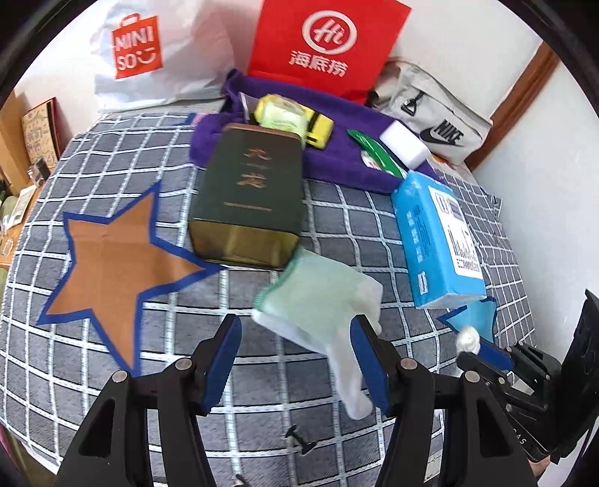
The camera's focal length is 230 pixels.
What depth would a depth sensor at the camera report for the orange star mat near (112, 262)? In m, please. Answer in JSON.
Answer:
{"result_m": 0.157}
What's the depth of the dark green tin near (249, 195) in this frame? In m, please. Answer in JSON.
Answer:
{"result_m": 0.151}
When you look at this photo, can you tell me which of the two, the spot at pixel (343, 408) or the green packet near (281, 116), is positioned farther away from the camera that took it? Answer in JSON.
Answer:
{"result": "green packet near (281, 116)"}
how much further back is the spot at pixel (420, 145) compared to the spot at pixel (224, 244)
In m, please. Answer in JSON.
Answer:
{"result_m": 0.129}
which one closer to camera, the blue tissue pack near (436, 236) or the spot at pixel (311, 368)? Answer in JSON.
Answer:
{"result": "spot at pixel (311, 368)"}
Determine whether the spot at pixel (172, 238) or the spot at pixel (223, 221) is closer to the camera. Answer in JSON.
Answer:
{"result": "spot at pixel (223, 221)"}
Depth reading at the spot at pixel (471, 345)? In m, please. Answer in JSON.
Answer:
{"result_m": 0.144}
